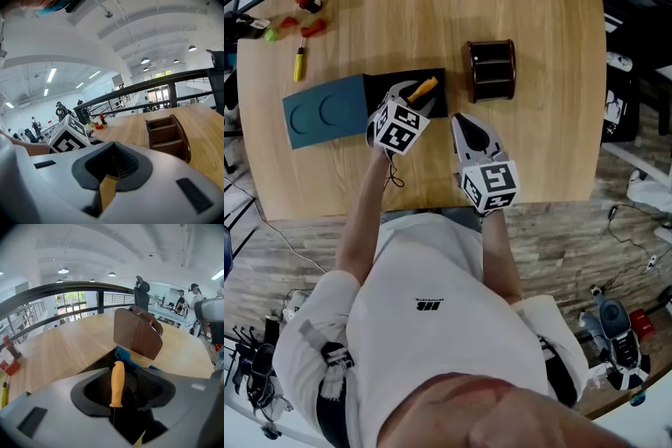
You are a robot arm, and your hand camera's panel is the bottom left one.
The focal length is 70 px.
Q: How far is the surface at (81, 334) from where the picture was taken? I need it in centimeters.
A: Relative to the camera, the surface at (81, 334) sits at a depth of 29.1 cm.
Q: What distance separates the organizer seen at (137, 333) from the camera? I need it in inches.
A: Looking through the camera, the organizer seen at (137, 333) is about 6.7 in away.
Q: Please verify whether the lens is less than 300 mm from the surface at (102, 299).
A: no
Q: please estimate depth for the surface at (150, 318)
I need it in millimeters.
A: In this image, the depth of the surface at (150, 318) is roughly 215 mm.
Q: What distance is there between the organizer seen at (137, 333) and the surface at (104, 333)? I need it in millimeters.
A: In the real scene, the organizer seen at (137, 333) and the surface at (104, 333) are separated by 167 mm, point to point.
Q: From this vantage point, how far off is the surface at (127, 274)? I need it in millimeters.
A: Along the camera's viewing axis, the surface at (127, 274) is 3773 mm out.
